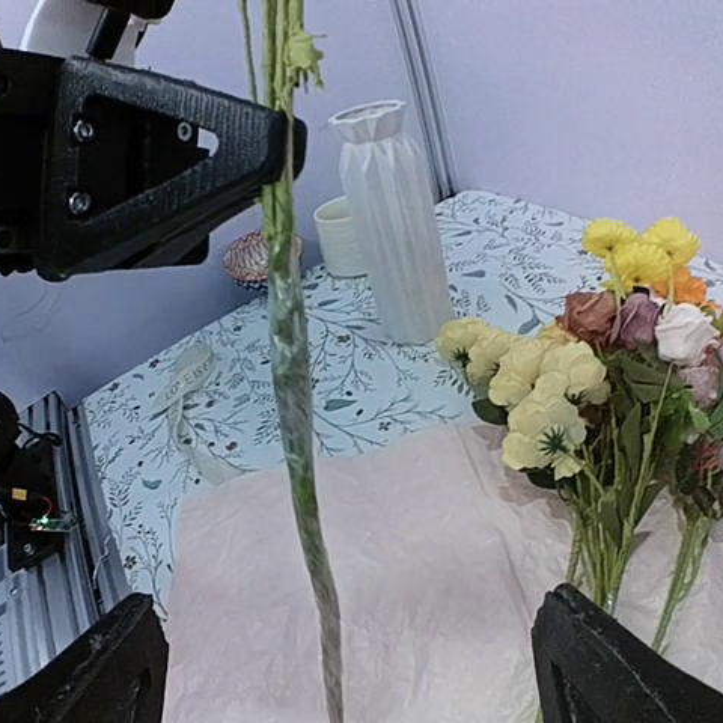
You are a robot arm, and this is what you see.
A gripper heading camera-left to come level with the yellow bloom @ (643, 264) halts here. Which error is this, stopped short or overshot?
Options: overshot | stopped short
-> overshot
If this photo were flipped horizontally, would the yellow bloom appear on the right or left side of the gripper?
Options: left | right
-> left
